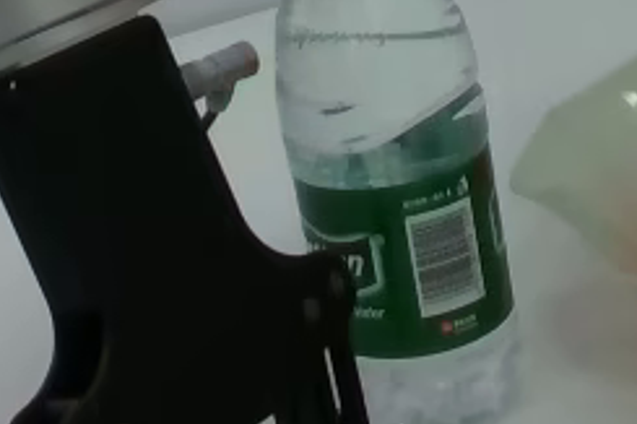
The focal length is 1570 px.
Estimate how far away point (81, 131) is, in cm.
30.9
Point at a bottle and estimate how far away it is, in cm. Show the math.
Location: (375, 61)
Edges: (288, 149), (485, 113)
Span in the image = sqrt((485 - 288)^2 + (149 - 113)^2) = 200 px
Real span: about 5.7 cm
Distance from the camera = focal length * real span / span in the image = 1570 * 5.7 / 200 = 44.7 cm
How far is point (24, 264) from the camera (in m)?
0.645
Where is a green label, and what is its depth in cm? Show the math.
Location: (422, 243)
Edges: (395, 186), (426, 355)
Span in the image = sqrt((426 - 395)^2 + (355 - 186)^2) = 172 px
Real span: about 5.1 cm
Distance from the camera = focal length * real span / span in the image = 1570 * 5.1 / 172 = 46.6 cm
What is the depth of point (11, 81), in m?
0.306
